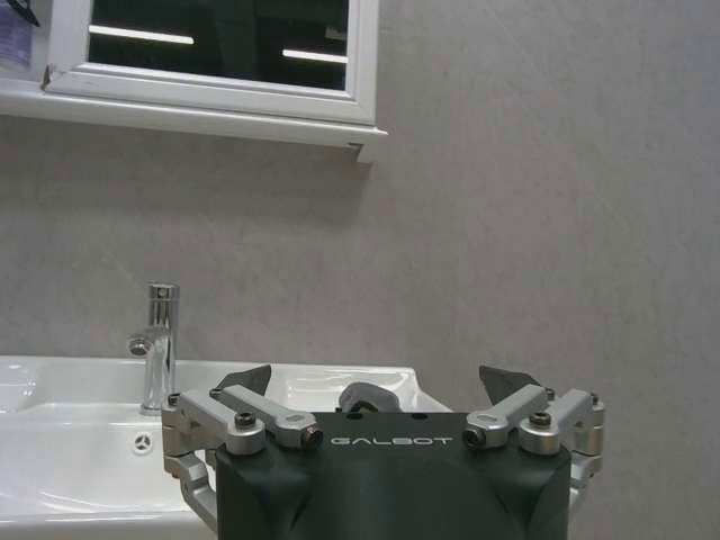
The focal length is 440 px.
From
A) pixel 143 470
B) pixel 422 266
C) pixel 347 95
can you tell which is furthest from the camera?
pixel 422 266

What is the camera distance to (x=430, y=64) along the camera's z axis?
823 millimetres

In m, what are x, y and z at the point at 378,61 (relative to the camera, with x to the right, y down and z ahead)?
(0.044, -0.392, 0.808)

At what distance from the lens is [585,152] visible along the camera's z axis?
2.817 ft

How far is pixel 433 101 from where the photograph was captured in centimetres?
81.9

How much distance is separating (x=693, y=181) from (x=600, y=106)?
25.0 centimetres

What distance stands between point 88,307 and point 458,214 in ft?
2.136

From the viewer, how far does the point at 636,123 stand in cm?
88.0

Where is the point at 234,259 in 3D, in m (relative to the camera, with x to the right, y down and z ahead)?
(-0.203, -0.024, 0.744)

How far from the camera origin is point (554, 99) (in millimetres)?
857

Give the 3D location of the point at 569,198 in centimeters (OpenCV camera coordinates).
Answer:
(41.6, -14.5, 84.6)

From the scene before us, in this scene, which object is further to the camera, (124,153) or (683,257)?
(683,257)

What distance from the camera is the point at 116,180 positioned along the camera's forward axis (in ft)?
2.380

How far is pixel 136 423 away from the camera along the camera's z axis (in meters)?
0.598

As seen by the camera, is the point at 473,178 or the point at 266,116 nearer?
the point at 266,116

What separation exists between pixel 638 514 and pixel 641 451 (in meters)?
0.115

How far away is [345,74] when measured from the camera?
2.265 feet

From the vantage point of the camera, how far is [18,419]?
58.9 centimetres

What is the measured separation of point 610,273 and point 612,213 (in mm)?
120

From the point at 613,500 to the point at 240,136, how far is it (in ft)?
3.069

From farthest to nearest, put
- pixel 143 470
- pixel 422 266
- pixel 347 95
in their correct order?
pixel 422 266
pixel 347 95
pixel 143 470

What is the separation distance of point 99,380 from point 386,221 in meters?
0.533

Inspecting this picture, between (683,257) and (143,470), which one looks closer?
(143,470)
